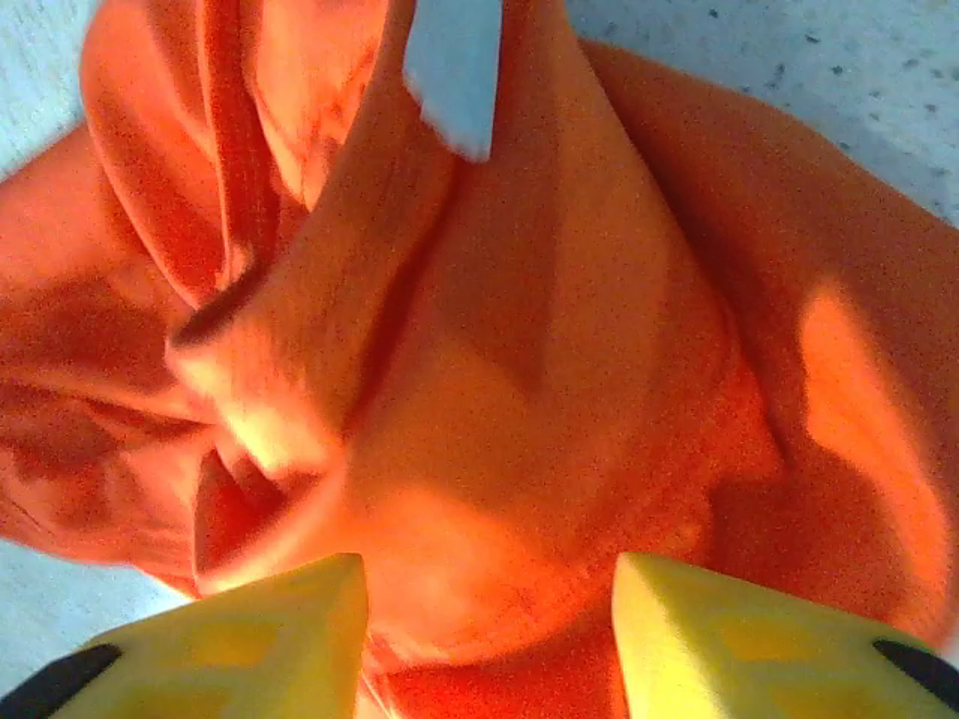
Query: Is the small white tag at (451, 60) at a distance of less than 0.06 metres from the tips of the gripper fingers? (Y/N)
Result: N
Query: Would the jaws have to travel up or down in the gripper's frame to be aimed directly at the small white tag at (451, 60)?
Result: Move the gripper up.
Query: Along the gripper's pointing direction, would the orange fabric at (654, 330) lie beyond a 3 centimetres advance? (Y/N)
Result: Y
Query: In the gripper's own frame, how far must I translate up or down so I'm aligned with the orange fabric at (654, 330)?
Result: Shift 0.023 metres up.
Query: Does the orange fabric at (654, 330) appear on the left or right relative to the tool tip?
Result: Going by the photo, right.
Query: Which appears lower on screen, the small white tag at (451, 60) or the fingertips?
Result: In the photo, the fingertips appear lower than the small white tag at (451, 60).
